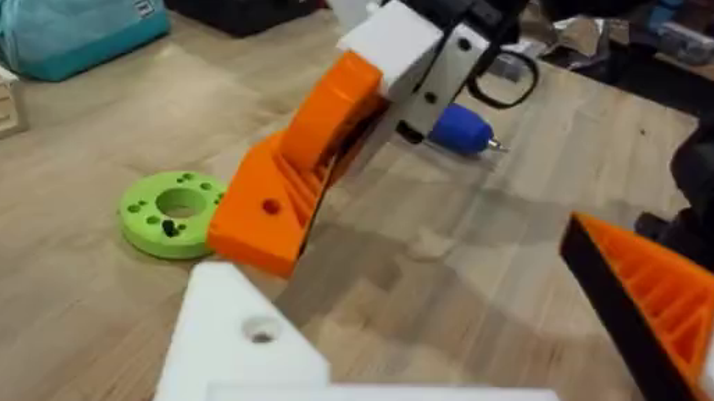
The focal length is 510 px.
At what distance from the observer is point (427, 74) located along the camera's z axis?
0.278 m

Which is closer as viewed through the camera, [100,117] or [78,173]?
[78,173]

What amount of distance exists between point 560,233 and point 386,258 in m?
0.194

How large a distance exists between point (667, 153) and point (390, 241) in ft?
1.596

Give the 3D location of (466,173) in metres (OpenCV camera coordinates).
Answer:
(0.118, -0.029, 0.553)

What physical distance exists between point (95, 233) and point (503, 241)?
0.346m

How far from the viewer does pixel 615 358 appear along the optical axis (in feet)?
1.282

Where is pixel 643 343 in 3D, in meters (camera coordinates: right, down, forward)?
(0.069, 0.034, 0.125)

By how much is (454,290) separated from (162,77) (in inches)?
15.97

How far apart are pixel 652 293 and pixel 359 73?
0.138 metres

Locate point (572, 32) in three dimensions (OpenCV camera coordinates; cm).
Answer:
(60.3, -46.9, 146.5)

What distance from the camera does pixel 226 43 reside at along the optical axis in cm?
68.5

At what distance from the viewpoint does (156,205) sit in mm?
380

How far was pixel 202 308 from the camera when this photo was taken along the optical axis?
112 millimetres

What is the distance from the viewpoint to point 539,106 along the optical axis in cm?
74.3

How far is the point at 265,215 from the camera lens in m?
0.206

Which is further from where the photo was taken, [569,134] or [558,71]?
[558,71]

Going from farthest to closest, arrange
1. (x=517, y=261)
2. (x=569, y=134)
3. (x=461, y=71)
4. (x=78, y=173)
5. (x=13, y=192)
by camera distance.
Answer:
(x=569, y=134), (x=517, y=261), (x=78, y=173), (x=13, y=192), (x=461, y=71)

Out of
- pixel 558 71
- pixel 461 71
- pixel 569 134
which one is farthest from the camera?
pixel 558 71

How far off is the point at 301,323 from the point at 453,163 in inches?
11.31

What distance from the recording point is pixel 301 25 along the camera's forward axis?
2.606ft

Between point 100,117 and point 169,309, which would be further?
point 100,117

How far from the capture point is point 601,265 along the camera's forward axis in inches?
5.70
